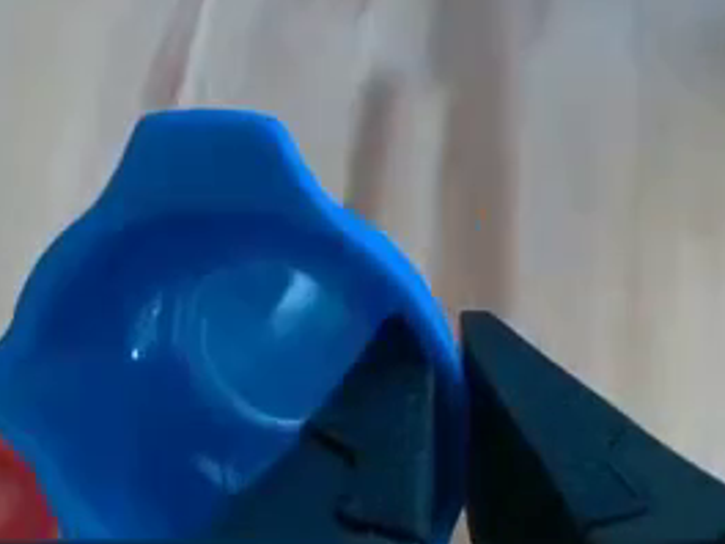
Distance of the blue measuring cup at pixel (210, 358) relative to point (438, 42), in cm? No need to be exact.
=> 39 centimetres
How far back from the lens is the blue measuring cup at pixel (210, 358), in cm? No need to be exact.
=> 12 centimetres
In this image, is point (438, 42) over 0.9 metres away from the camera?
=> No
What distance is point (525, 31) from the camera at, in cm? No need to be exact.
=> 49 centimetres
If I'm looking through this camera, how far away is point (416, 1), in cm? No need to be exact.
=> 48 centimetres
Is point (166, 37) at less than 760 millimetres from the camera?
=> Yes
